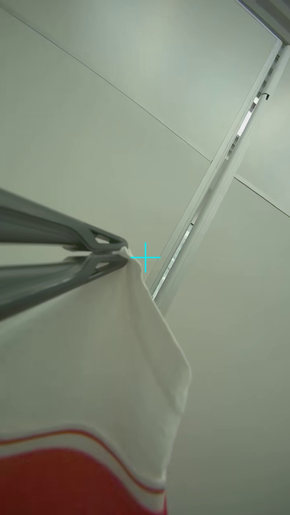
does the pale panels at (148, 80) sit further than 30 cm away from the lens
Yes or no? Yes
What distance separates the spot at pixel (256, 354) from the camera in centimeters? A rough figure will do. 50 cm
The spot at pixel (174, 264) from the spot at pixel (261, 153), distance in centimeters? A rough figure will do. 44 cm
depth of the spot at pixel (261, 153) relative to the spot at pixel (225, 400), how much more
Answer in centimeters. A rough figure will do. 9 cm
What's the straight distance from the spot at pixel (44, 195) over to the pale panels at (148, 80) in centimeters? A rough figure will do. 41 cm
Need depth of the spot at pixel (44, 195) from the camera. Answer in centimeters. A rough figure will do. 42 cm
